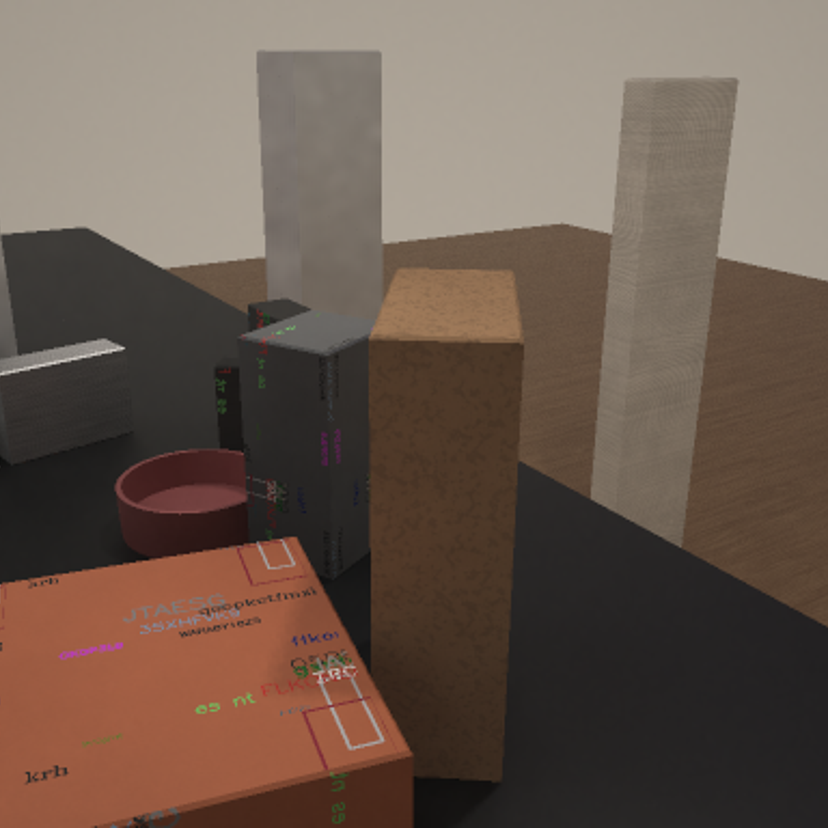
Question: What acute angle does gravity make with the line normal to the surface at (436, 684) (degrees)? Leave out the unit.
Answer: 90

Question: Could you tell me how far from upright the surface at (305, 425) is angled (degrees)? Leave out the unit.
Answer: 0

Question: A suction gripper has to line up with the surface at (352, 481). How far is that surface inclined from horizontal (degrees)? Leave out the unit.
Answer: 90

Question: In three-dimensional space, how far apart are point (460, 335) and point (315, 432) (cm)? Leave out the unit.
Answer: 11.6

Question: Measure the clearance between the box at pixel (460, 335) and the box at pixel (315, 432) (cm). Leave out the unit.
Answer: 3.3

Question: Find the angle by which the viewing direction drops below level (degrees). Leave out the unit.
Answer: 21

